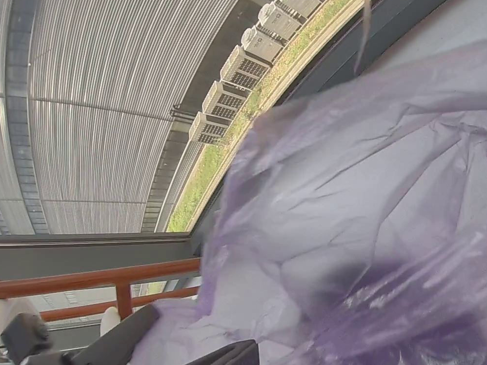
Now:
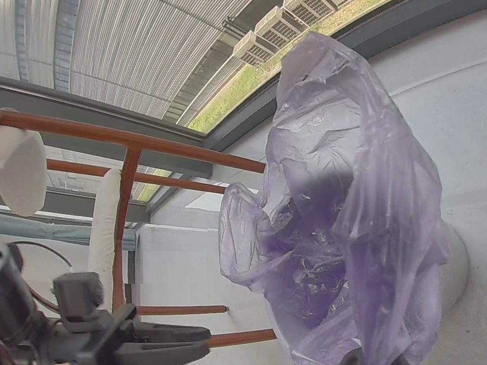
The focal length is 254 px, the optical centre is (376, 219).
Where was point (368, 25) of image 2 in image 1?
[314, 72]
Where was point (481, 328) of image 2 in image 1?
out of view
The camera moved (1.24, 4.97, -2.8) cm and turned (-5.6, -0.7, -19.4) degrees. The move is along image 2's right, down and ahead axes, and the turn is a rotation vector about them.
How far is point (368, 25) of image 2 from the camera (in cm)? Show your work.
In image 1: (314, 72)
Lens distortion: too large to triangulate
Depth by eye ≈ 49.9 cm
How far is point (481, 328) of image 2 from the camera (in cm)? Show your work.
In image 1: out of view, so can't triangulate
Depth by eye ≈ 35.6 cm
